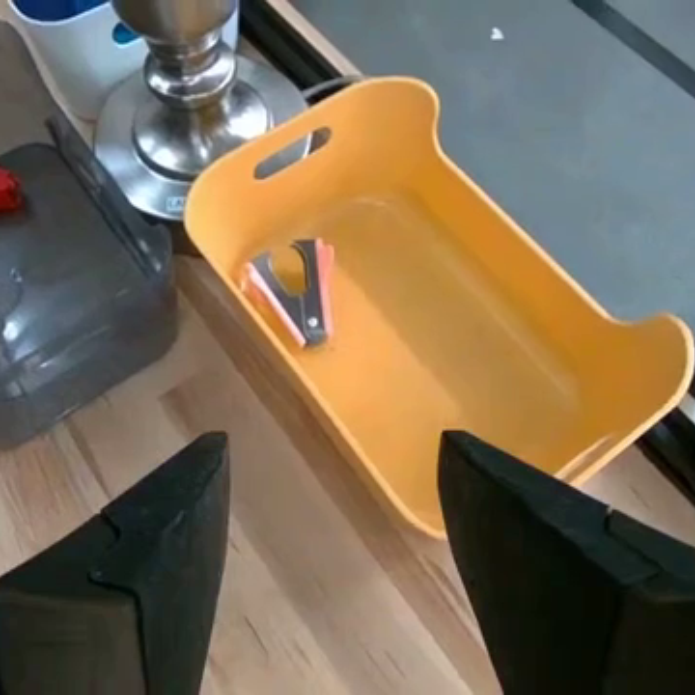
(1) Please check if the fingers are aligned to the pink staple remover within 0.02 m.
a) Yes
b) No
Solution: b) No
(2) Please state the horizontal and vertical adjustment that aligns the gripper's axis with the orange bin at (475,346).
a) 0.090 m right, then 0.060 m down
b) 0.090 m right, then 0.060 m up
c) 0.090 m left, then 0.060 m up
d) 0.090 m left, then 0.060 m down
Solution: a) 0.090 m right, then 0.060 m down
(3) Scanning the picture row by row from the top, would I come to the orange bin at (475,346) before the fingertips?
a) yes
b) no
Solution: a) yes
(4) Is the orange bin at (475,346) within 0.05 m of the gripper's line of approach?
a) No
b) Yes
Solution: a) No
